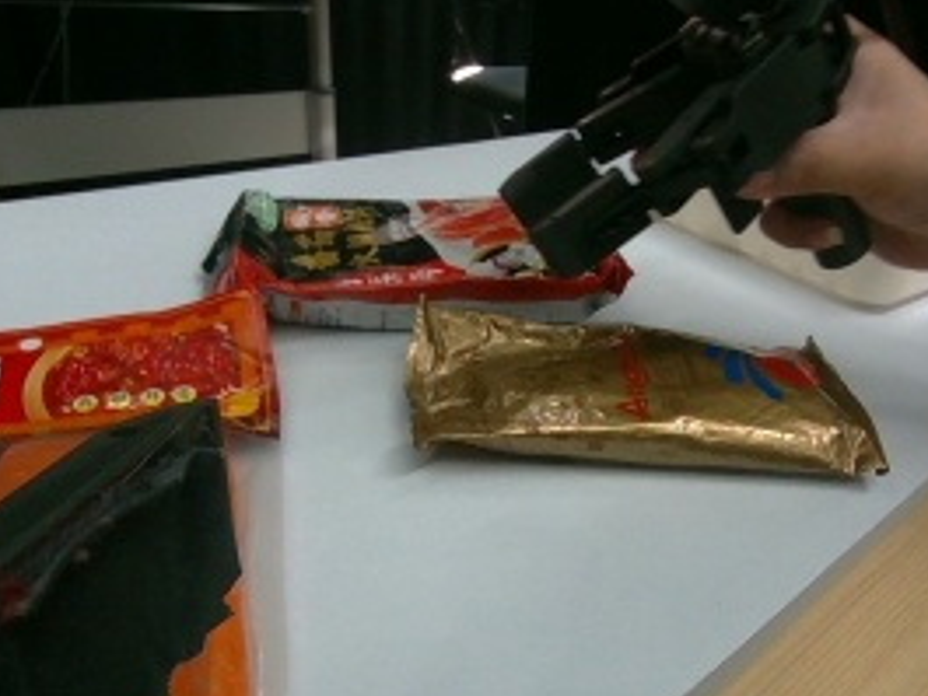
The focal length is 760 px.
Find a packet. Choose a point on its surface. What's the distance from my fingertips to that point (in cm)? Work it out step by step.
Where the fingertips would meet: pixel (601, 450), depth ~ 11.2 cm
Packet: pixel (600, 393), depth ~ 30.1 cm
Forward = object depth - fingertip depth = 30.1 - 11.2 = 18.9 cm
Right of the fingertips ~ 1.8 cm
Down from the fingertips ~ -1.1 cm
Straight-line distance = sqrt(forward**2 + right**2 + down**2) = sqrt(18.9**2 + 1.8**2 + (-1.1)**2) = 19.0 cm
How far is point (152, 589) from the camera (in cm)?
7.1
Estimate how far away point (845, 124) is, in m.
0.27
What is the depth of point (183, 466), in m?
0.07
